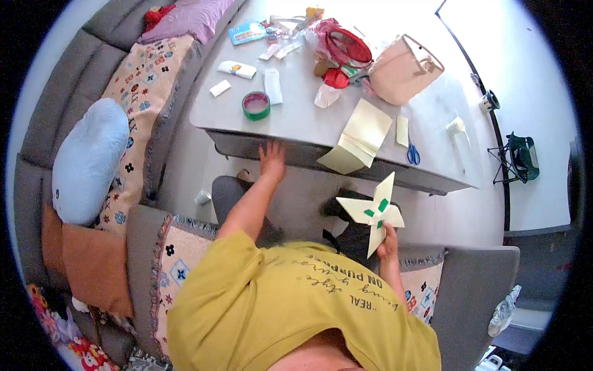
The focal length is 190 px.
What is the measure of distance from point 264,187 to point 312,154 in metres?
0.213

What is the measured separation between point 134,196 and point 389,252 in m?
1.066

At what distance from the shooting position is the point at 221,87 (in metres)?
0.578

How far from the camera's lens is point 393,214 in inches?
20.04

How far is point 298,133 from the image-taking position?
1.901 feet

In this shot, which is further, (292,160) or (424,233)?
(424,233)

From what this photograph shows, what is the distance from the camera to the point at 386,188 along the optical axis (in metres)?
0.512

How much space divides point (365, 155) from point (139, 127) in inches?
37.81

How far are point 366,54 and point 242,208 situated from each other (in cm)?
53.6

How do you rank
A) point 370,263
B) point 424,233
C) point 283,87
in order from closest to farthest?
point 370,263
point 283,87
point 424,233

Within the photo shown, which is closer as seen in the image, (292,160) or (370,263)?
(370,263)

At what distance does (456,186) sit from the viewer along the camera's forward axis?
85.0cm

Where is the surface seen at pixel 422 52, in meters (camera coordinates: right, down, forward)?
(0.439, -0.458, 0.416)

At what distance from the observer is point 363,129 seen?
1.890 feet

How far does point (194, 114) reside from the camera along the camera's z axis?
0.558 metres

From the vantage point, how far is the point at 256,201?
435mm

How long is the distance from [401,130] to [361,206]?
0.353 metres

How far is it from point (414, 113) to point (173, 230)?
104.5cm

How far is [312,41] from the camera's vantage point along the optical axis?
1.812 feet

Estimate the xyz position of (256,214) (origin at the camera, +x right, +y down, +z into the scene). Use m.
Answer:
(-0.085, 0.064, 0.417)

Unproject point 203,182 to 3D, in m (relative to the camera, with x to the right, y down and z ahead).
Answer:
(-0.557, -0.020, 1.079)

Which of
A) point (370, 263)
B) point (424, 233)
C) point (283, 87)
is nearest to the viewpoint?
point (370, 263)
